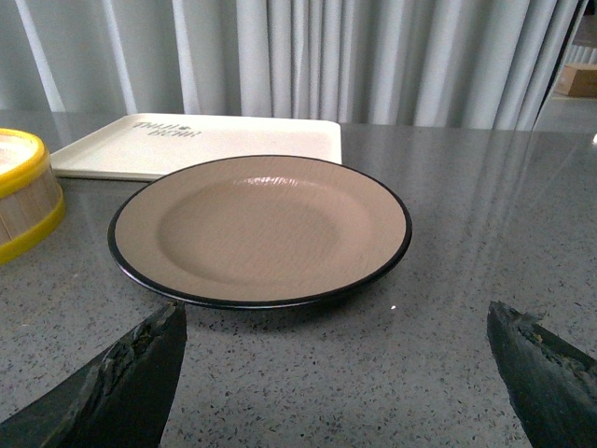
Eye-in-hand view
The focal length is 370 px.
[request] I'd like the distance from the camera to the spot at pixel (x=101, y=186).
[reply] 445 mm
[request] How far off is the spot at pixel (x=222, y=239) from whoever took this picture?
[reply] 315 mm
[request] Distance of the spot at pixel (x=418, y=324) from the lens?
[reply] 256 mm
[request] Need to know if the spot at pixel (x=413, y=83) is further from the camera than the spot at pixel (x=504, y=245). Answer yes or no.
[reply] yes
[request] In this picture, how far from the camera is the spot at pixel (x=145, y=313)?
[reply] 261 mm
[request] How far does the spot at pixel (x=335, y=186) lie from the point of view of this shot?
[reply] 355 mm
